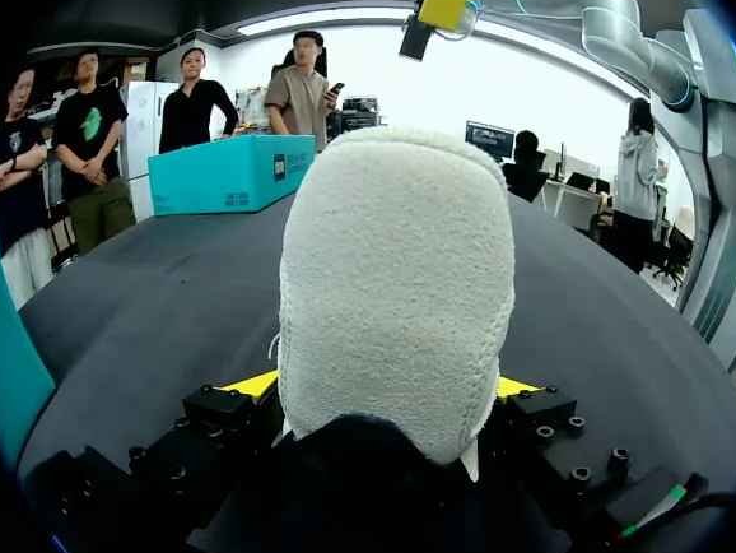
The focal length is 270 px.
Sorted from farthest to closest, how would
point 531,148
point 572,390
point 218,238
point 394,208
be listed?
point 531,148 > point 218,238 > point 572,390 > point 394,208

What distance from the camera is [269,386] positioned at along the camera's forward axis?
8.9cm

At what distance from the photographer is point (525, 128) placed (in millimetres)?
2479

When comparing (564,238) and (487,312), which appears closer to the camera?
(487,312)

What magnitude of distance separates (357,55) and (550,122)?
2.491 m

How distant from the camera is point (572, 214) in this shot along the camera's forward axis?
275.9cm

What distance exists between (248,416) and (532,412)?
0.086m

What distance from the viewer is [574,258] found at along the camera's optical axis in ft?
1.039

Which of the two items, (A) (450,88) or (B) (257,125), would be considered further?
(B) (257,125)

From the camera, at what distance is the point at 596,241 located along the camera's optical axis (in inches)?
90.86

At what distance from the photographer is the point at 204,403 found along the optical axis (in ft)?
0.209

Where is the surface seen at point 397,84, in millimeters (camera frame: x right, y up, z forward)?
(309, 2152, 2454)

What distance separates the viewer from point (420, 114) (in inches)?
102.30

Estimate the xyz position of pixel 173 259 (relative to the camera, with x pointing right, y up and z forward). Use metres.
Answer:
(-0.242, 0.020, 0.270)

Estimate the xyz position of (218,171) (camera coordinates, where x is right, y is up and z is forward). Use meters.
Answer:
(-0.275, 0.189, 0.409)

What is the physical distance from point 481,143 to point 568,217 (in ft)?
5.135

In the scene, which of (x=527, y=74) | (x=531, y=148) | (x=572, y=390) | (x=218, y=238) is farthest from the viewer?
(x=527, y=74)

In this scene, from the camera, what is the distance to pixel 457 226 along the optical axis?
0.050m

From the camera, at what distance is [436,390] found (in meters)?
0.055

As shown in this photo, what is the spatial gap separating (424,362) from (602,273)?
0.392 meters

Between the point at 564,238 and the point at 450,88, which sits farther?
the point at 450,88

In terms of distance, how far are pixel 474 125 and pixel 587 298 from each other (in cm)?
305.6

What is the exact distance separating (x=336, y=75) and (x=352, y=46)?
0.439 m
